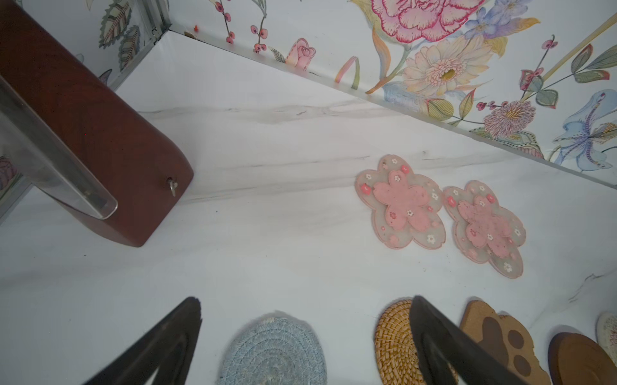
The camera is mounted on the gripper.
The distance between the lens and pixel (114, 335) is 207 mm.
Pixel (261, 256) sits 264 mm from the camera.
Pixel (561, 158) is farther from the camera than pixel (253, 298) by 260 mm.
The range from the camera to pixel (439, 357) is 78 mm.
